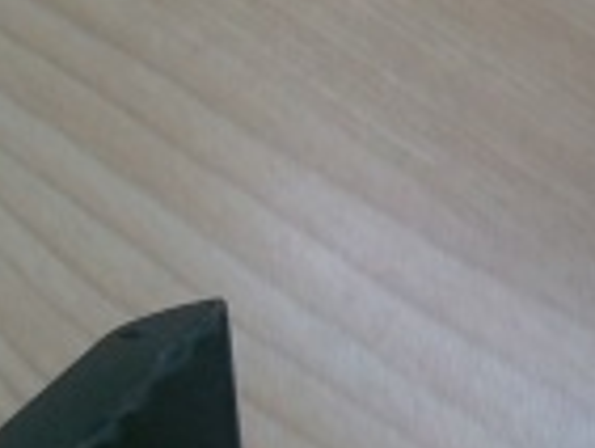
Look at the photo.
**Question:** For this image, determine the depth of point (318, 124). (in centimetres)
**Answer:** Around 17.8 cm.

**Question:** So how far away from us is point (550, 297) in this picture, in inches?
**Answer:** Around 5.7 in.

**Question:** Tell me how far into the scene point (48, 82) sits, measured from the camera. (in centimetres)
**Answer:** Around 20.2 cm.

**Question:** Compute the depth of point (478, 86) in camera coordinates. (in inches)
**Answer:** Around 6.8 in.

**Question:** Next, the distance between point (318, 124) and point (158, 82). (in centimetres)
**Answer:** Around 3.6 cm.

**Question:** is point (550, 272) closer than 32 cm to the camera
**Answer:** Yes.

